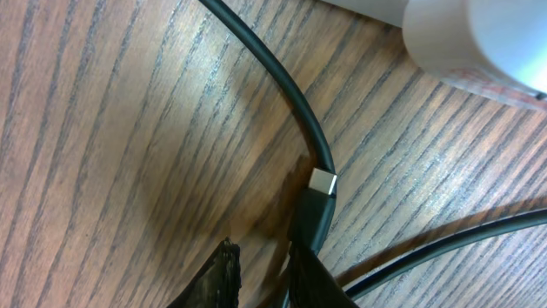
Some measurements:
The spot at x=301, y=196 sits 10 cm from the camera.
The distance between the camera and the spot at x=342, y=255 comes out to 11 cm.
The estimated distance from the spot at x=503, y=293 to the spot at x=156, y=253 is 14 cm.
